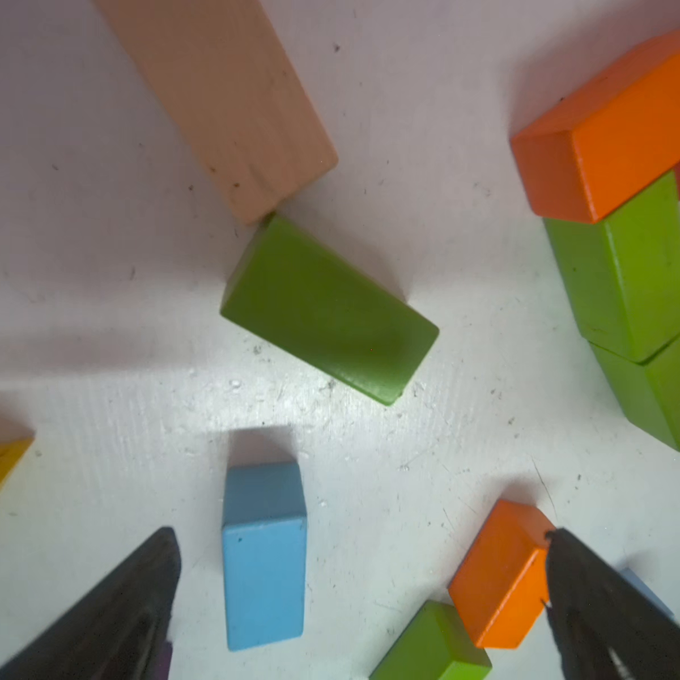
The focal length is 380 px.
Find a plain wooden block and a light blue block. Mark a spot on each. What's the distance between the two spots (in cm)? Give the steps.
Plain wooden block: pixel (208, 55), depth ≈ 8.2 cm
Light blue block: pixel (265, 515), depth ≈ 12.9 cm
Difference in the image plane ≈ 11.4 cm
Depth difference = 12.9 - 8.2 = 4.7 cm
Total distance = sqrt(difference in the image plane^2 + depth difference^2) = sqrt(11.4^2 + 4.7^2) = 12.3 cm
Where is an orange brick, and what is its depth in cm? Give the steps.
Pixel: (499, 582)
Edge pixels: (472, 639), (542, 515)
Apparent span = sqrt((542 - 472)^2 + (639 - 515)^2) = 142 px
True span ≈ 6.6 cm
Distance = focal length * true span / apparent span = 380 * 6.6 / 142 = 17.7 cm
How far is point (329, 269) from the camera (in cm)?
10.3
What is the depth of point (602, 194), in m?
0.118
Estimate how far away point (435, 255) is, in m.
0.140
